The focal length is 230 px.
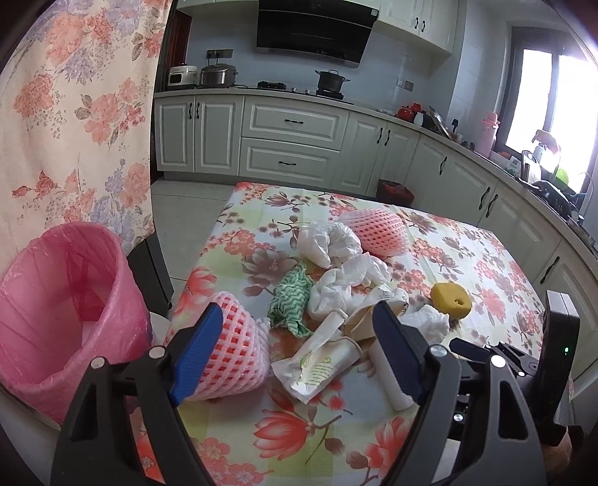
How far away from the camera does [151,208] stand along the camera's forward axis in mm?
581

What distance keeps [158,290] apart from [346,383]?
0.78 m

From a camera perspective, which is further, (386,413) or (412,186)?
(412,186)

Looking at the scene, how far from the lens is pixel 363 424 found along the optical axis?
6.60 inches

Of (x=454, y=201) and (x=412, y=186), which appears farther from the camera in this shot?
(x=412, y=186)

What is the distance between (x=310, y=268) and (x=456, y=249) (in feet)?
1.20

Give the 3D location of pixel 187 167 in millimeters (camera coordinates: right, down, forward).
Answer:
(-914, -651, 1670)

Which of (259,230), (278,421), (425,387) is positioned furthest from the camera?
(259,230)

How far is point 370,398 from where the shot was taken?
0.626 ft

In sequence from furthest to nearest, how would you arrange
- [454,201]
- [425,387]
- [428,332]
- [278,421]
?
[454,201]
[428,332]
[278,421]
[425,387]

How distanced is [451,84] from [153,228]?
7.322 feet

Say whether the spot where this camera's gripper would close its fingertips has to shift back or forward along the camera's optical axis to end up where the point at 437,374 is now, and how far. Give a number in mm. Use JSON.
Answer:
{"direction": "back", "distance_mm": 69}

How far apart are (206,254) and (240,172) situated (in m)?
1.55

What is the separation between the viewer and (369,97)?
1.74 m

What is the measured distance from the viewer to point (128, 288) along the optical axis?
177 millimetres

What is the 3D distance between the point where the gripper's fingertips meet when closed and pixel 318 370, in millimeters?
94

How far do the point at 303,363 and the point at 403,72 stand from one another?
243.0cm

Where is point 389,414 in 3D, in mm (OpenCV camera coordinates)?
(94, 173, 176)

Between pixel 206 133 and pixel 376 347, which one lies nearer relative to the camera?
pixel 376 347

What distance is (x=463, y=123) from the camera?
1380mm

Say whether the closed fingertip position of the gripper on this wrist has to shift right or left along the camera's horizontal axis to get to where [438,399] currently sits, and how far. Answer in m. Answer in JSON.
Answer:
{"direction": "right", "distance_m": 0.044}

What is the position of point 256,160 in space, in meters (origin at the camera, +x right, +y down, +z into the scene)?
(-0.316, -0.648, 1.653)

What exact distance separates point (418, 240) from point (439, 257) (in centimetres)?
5.7

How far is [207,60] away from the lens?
1.51 m

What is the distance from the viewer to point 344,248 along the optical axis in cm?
30.4

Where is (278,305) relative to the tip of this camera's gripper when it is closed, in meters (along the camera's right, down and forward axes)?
(-0.020, 0.027, 0.104)

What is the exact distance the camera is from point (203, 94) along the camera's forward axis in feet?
4.28
